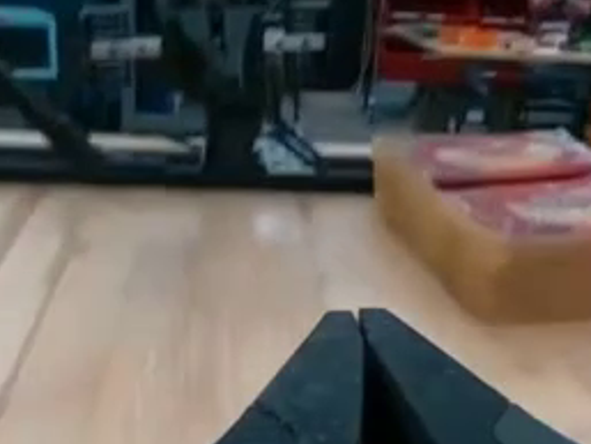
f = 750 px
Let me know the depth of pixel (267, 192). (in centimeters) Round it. I'd say 72 centimeters.
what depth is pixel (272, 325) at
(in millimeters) Approximately 481 millimeters.
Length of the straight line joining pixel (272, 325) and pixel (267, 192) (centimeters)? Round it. I get 26 centimeters.
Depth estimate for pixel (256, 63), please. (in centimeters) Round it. Depth: 54 centimeters.
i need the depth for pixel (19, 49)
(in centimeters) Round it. Pixel (19, 49) sits about 254 centimeters away.
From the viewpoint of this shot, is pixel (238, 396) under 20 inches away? Yep.
